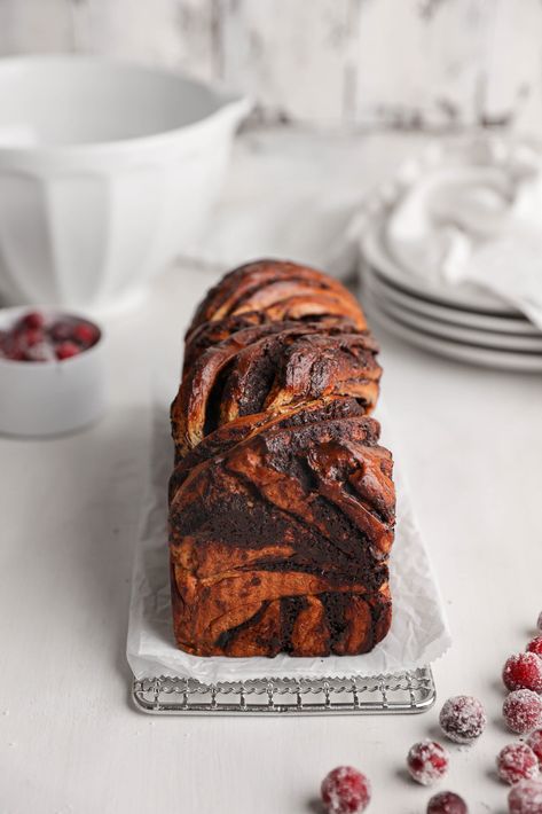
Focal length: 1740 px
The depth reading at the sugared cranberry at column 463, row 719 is 30.2 inches.
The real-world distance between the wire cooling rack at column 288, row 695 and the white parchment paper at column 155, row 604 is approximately 3.3 inches.
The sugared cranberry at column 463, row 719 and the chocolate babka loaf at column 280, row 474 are 5.3 inches apart.
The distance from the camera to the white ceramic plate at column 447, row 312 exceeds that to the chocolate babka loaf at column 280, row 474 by 12.0 inches.
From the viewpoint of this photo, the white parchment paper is 32.7 inches away.
